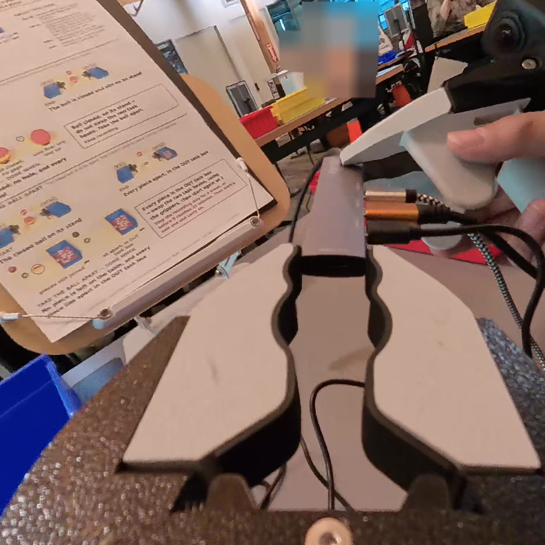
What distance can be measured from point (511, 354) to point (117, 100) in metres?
0.532

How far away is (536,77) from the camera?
0.158 metres

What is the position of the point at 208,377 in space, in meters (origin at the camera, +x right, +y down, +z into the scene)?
(-0.012, 0.021, 0.080)

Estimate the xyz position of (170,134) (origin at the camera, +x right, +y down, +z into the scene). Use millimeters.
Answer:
(-117, -168, 501)

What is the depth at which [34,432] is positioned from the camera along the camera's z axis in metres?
0.400

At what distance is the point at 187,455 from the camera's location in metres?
0.065

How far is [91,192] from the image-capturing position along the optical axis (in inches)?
18.14

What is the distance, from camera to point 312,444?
0.919 ft

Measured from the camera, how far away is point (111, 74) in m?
0.511

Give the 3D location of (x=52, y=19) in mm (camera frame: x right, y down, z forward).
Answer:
(-257, -308, 527)

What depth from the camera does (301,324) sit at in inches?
16.81

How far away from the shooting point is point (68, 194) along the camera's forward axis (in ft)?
1.494

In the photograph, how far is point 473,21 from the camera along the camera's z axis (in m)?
2.765
